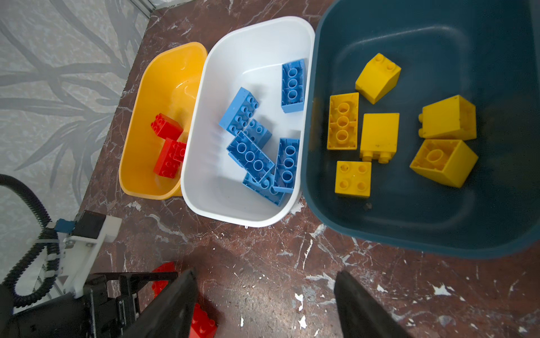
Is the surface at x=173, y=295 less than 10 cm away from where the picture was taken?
Yes
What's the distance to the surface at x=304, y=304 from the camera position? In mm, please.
~225 mm
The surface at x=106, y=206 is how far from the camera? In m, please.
~0.442 m
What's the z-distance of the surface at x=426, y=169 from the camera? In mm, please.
~182 mm
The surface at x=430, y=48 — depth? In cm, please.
~21.8 cm
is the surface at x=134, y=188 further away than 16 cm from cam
Yes
